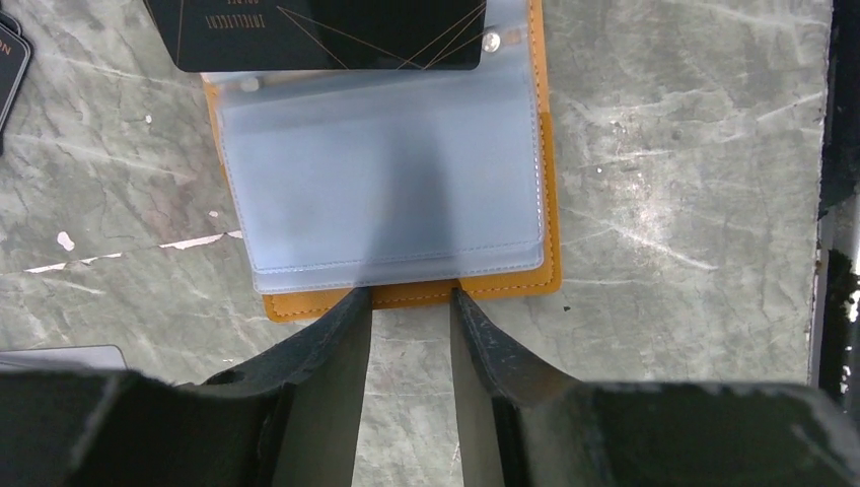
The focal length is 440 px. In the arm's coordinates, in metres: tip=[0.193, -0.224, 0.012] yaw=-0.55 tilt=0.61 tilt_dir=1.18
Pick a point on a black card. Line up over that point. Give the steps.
Black card: pixel (222, 35)
Spot straight below the gripper: (412, 294)
Error right in the picture ≈ -0.046 m
Error up in the picture ≈ 0.079 m
Picture right, in the arm's axes = (cos(yaw), sin(yaw)) = (cos(-0.55), sin(-0.55)) = (0.853, -0.523)
Picture up, in the arm's axes = (-sin(yaw), cos(yaw)) = (0.523, 0.853)
Move = error right · picture right + error up · picture up = -0.046 · (0.853, -0.523) + 0.079 · (0.523, 0.853) = (0.002, 0.091) m
Target = tip + move = (0.193, -0.224) + (0.002, 0.091) = (0.195, -0.133) m
Distance to move = √(0.002² + 0.091²) = 0.091 m
Lined up before moving (within 0.02 m)? 0.091 ≥ 0.02, so no
